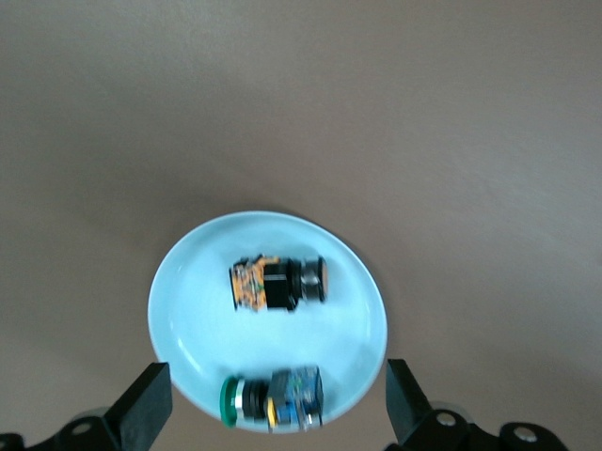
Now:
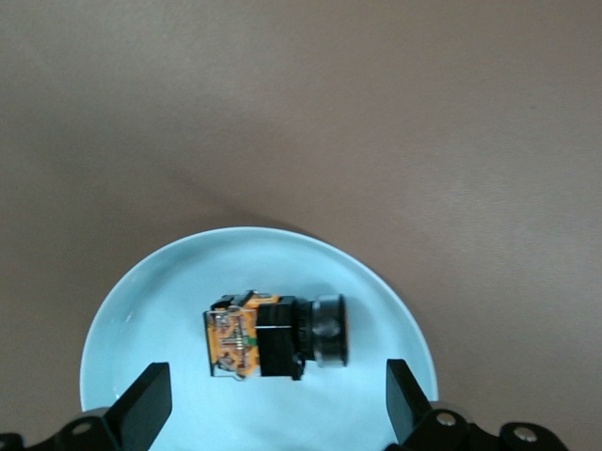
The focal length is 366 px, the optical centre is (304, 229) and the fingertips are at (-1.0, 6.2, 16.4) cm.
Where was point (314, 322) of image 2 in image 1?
[302, 275]
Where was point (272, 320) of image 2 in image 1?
[274, 274]
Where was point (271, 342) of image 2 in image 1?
[273, 289]
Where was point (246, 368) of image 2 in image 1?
[258, 305]
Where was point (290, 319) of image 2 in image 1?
[286, 274]
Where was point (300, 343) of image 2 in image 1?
[293, 288]
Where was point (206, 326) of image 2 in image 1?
[231, 277]
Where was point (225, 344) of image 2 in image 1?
[243, 289]
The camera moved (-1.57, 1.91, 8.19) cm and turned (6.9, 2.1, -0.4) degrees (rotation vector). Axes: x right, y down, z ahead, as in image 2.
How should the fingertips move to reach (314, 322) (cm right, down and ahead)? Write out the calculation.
Same point in image 1: (302, 275)
Lens distortion: small
Without the rotation = (302, 275) rotated by (-6.9, -2.1, 0.4) degrees = (288, 321)
Parallax in x = 288 - 314 = -26 px
Pixels from centre = 288 - 304 = -16 px
Depth = (focal length · move right - pixels from centre · move ahead) / parallax = (366 · (-1.57) - (-16) · 8.19) / (-26) = (-574.62 - (-131.04)) / (-26) = -443.58 / (-26) = 17.1 cm
Right of the camera = (x - centre x) · depth / focal length = (314 - 304) · 17.1 / 366 = 0.5 cm
Down from the camera = (y - centre y) · depth / focal length = (322 - 229) · 17.1 / 366 = 4.3 cm
From the fingertips = (right, down, depth) - fingertips = (0.5, 4.3, 17.1) - (-1.0, 6.2, 16.4) = (1.5, -1.9, 0.7) cm
Would closing now pinch that exact spot? maybe
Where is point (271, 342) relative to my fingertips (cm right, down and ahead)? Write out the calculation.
Same point in image 1: (273, 289)
Lens distortion: small, but the point shifts too little to triangulate reliably
Depth ≈ 16.8 cm
Right of the camera = (x - centre x) · depth / focal length = (271 - 304) · 16.8 / 366 = -1.5 cm
Down from the camera = (y - centre y) · depth / focal length = (342 - 229) · 16.8 / 366 = 5.2 cm
From the fingertips = (right, down, depth) - fingertips = (-1.5, 5.2, 16.8) - (-1.0, 6.2, 16.4) = (-0.5, -1.0, 0.4) cm
Would closing now pinch that exact spot? yes
